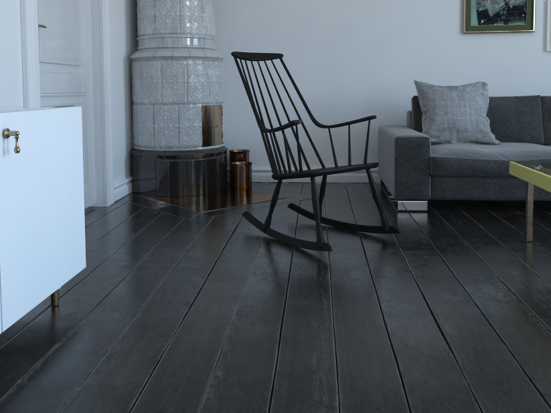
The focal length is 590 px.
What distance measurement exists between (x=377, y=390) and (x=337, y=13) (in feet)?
12.0

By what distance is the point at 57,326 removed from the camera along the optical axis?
205 centimetres

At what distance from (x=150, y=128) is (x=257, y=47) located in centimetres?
117

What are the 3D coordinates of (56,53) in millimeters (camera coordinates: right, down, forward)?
(-1255, -869, 3279)

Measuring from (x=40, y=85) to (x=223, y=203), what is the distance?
1.47 metres

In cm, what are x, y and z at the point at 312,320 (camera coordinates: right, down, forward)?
(13, 39, 208)

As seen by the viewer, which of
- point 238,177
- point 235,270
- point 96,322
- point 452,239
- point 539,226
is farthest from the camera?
point 238,177

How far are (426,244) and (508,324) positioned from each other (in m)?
1.00

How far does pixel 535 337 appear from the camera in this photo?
195 cm

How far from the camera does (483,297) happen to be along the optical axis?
2297 mm

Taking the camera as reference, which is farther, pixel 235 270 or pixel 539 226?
pixel 539 226

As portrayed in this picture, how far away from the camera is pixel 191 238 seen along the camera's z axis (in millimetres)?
3166

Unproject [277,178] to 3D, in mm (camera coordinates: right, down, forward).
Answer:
(10, -147, 3068)

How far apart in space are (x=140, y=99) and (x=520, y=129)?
9.25 ft

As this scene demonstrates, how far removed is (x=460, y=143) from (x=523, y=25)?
1.28m

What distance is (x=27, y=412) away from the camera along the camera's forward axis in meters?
1.53

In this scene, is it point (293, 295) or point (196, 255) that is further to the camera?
point (196, 255)

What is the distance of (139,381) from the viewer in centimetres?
168

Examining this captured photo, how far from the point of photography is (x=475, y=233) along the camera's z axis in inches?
128

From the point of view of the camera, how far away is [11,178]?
1.69m

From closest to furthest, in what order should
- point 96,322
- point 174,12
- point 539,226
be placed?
point 96,322 < point 539,226 < point 174,12

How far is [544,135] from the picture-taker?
4340 mm

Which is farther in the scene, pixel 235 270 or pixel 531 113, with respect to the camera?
pixel 531 113
